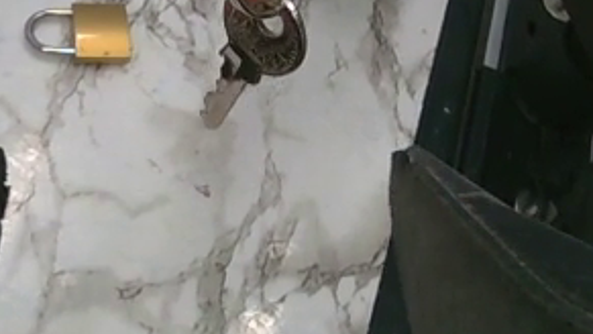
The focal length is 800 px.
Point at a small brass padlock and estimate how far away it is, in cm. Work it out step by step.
Position in the image: (104, 43)
Edge pixels: (25, 30), (129, 35)
Size in pixels = sqrt((129 - 25)^2 + (35 - 30)^2) = 104 px
Actual size ≈ 5.9 cm
Distance = focal length * actual size / size in pixels = 800 * 5.9 / 104 = 45.4 cm
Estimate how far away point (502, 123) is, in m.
0.516
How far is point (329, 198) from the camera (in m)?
0.454
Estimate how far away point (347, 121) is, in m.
0.486
